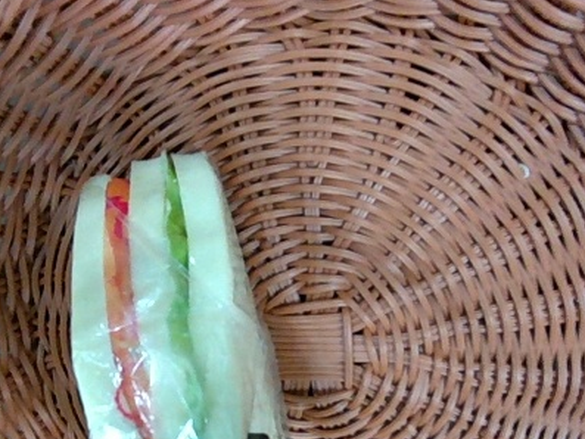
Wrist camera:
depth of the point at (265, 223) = 20.2 centimeters.
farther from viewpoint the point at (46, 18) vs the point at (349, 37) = The point at (349, 37).
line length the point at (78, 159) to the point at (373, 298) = 11.7 centimeters.
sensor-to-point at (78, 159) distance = 20.5 centimeters.
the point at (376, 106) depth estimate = 19.6 centimeters.
